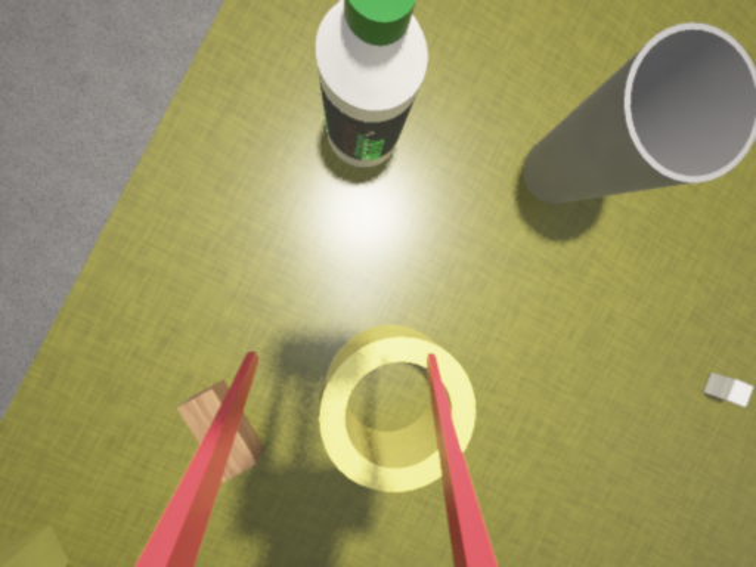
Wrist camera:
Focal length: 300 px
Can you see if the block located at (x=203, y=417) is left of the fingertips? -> Yes.
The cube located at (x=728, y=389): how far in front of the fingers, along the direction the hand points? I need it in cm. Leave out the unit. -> 7.6
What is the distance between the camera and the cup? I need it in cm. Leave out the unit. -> 19.6
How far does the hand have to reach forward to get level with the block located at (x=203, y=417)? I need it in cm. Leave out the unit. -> 3.8
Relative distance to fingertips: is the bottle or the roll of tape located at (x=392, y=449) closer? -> bottle
